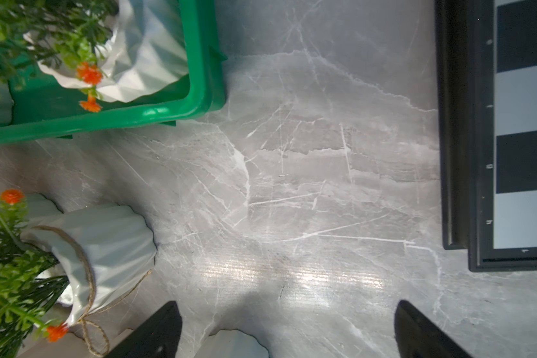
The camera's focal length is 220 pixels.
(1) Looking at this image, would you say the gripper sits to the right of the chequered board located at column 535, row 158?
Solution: no
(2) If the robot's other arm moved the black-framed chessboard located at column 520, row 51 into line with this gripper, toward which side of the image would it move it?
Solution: left
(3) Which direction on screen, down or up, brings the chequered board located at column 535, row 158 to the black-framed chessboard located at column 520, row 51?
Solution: up
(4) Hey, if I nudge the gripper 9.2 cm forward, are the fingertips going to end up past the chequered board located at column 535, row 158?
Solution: yes
